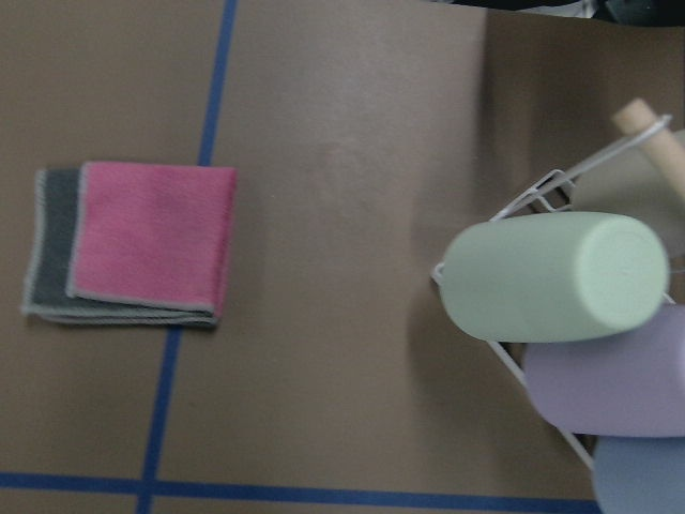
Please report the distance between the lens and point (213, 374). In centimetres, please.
Measured from the camera, point (213, 374) is 35.2cm away.

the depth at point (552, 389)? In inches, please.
Point (552, 389) lies at roughly 11.4in from the camera.

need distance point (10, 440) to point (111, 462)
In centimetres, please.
From point (10, 440) to point (111, 462) it is 6.9cm.

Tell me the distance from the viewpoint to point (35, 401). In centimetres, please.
Point (35, 401) sits 33.8cm from the camera.

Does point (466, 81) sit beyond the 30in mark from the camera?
no

